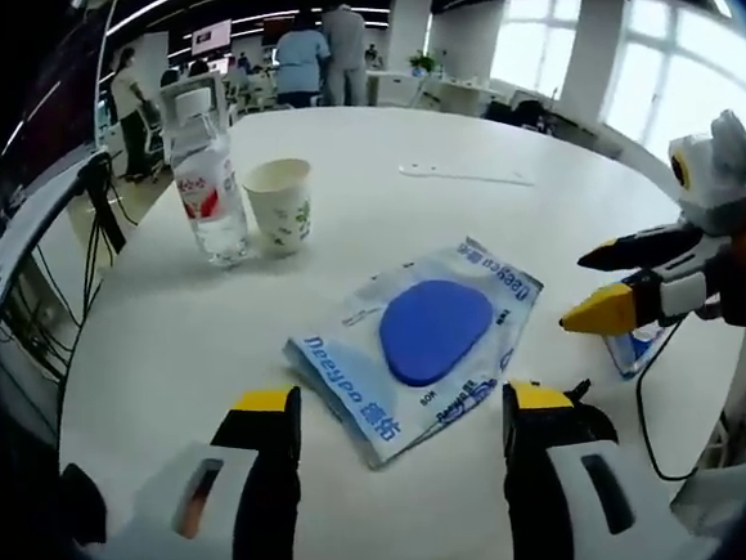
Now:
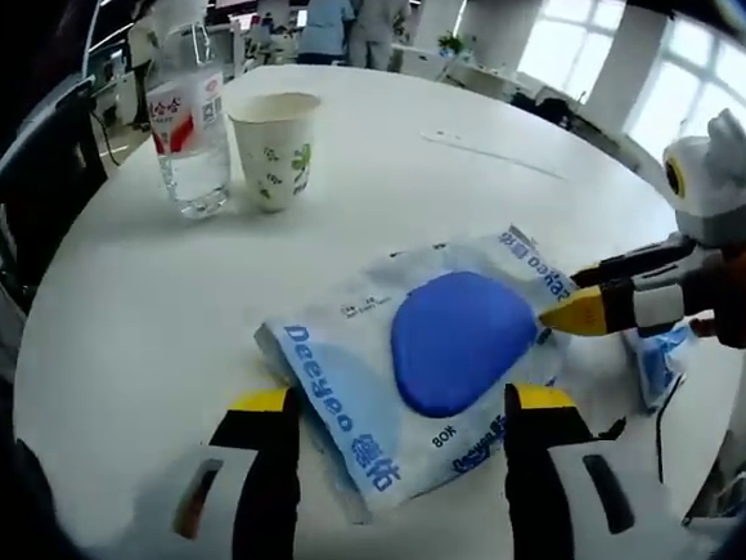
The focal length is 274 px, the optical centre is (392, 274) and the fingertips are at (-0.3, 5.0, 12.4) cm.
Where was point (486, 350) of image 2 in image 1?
[454, 333]
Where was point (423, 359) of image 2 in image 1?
[408, 347]
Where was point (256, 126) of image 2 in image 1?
[266, 194]
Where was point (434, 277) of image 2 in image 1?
[406, 288]
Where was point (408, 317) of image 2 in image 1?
[391, 319]
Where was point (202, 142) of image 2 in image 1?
[226, 208]
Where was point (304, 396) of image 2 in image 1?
[322, 382]
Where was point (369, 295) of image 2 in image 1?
[361, 308]
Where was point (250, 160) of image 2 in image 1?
[263, 218]
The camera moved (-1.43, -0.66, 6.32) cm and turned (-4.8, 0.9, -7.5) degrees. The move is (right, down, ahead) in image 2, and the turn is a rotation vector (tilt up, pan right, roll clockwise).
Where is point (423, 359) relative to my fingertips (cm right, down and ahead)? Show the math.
In image 1: (408, 347)
Lens distortion: small
Without the rotation = (408, 347) rotated by (4.8, -0.9, 7.5) degrees = (395, 324)
Shift in y = 324 - 359 = -35 px
Pixels from centre = 324 - 274 = 50 px
Depth = (focal length × move down - pixels from centre × move ahead) / shift = (274 × (-0.66) - 50 × 6.32) / (-35) = (-180.84 - 316) / (-35) = -496.84 / (-35) = 14.2 cm
Right of the camera ≈ 1.7 cm
Down from the camera ≈ 4.6 cm
From the fingertips = (right, down, depth) - fingertips = (1.7, 4.6, 14.2) - (-0.3, 5.0, 12.4) = (2.0, -0.4, 1.8) cm
Between the fingers? no
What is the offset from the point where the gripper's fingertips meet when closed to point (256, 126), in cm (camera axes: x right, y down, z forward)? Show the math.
In image 1: (266, 194)
Lens distortion: too large to triangulate
Depth ≈ 13.6 cm
Right of the camera ≈ -8.4 cm
Down from the camera ≈ -9.1 cm
From the fingertips = (right, down, depth) - fingertips = (-8.4, -9.1, 13.6) - (-0.3, 5.0, 12.4) = (-8.1, -14.1, 1.2) cm
Between the fingers? no
